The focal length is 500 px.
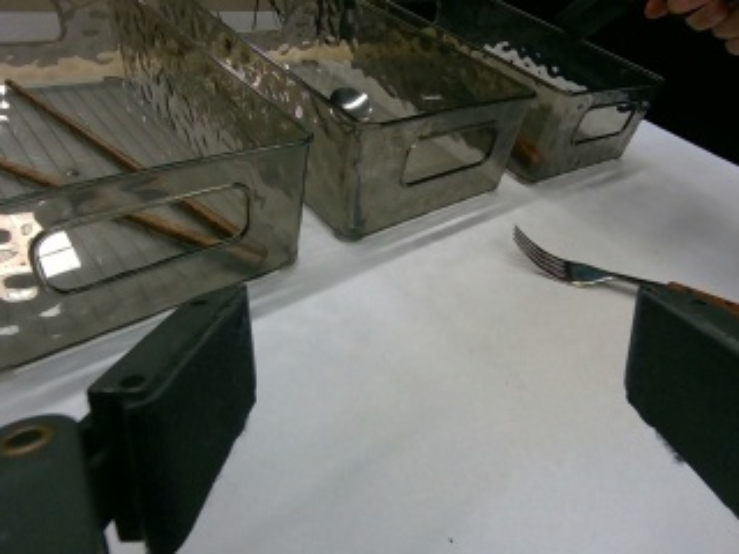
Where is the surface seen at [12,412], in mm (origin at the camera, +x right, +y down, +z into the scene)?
(-130, 50, 191)

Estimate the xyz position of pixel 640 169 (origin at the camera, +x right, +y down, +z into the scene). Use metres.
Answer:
(0.256, -0.101, 0.454)

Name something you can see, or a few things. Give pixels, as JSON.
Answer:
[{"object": "spoon", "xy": [352, 102]}]

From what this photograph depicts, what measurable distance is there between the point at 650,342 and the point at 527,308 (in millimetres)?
198

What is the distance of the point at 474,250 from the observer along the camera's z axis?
1.038 ft

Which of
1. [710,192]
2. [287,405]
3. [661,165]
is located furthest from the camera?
[661,165]

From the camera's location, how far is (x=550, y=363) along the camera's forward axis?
0.830ft

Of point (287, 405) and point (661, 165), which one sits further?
point (661, 165)

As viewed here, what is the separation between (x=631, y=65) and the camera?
0.438 meters

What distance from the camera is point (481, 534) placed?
0.599 ft

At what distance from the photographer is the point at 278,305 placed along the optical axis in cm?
25.3

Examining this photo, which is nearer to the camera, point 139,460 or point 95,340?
point 139,460

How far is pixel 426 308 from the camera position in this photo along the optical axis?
0.269 m

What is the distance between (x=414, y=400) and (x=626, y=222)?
25.5 centimetres

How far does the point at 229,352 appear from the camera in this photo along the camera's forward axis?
8.9 cm

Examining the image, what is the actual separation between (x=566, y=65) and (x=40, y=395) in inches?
19.80

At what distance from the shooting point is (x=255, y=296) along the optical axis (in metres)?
0.257

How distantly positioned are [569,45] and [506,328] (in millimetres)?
355
